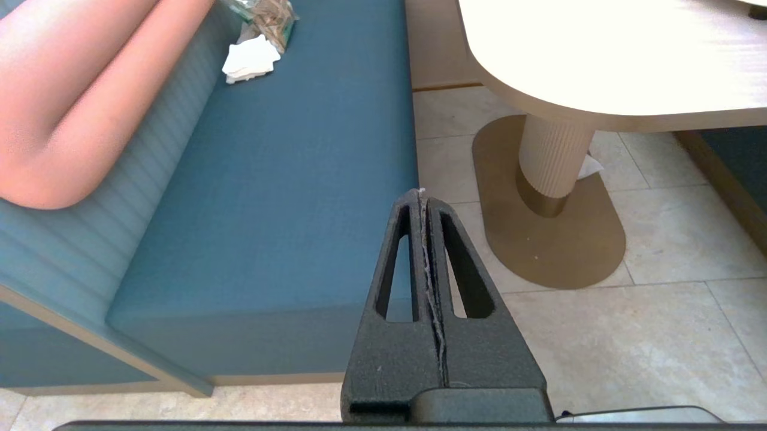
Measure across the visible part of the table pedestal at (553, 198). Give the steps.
Actual size ≈ 41.6 cm
Edge pixels: (483, 220), (603, 184)
Size in pixels = sqrt((603 - 483)^2 + (220 - 184)^2) = 125 px
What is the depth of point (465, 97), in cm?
160.7
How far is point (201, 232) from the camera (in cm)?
67.2
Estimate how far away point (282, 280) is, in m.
0.590
